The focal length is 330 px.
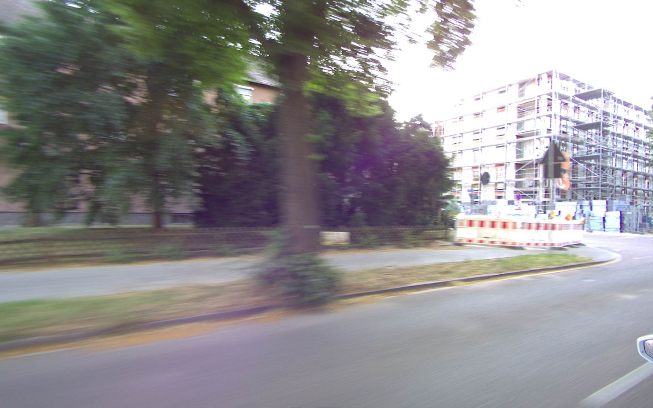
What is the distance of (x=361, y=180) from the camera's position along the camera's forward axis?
490 inches

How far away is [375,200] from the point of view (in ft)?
42.5

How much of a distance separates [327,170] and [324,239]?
372cm

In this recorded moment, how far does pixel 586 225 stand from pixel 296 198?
28.4 meters

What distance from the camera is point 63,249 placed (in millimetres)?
7940

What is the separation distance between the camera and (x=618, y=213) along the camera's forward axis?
29315mm

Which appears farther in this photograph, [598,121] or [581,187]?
[581,187]

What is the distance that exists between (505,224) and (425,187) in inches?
146

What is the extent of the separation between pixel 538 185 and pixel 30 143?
38533 mm

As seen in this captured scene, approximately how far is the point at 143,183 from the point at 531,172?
126 feet

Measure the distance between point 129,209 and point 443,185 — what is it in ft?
37.9

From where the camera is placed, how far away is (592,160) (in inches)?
1464

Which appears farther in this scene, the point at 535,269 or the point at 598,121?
the point at 598,121

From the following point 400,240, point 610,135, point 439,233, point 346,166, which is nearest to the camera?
point 400,240

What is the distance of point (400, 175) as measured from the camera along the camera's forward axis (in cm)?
1289

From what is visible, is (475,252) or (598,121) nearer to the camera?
(475,252)

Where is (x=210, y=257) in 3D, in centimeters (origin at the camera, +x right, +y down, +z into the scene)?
(-290, 119, 817)

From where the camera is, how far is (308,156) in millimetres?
5792

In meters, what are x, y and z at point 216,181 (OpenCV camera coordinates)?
(-3.93, -0.85, 11.65)

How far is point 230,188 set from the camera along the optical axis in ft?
37.5

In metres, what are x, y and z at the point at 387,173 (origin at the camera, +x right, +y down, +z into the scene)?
(2.45, -1.33, 13.97)

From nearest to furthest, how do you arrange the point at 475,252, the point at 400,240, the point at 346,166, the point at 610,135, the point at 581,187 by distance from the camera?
the point at 475,252 < the point at 400,240 < the point at 346,166 < the point at 581,187 < the point at 610,135

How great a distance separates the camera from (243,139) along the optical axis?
11692 mm
